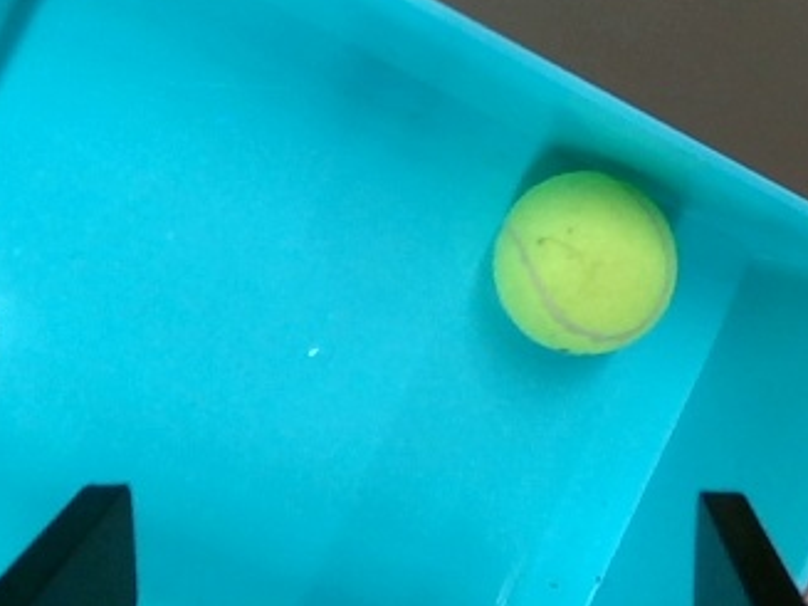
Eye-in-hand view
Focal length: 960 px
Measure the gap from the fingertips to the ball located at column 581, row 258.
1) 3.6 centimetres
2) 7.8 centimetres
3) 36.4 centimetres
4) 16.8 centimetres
4) 16.8 centimetres
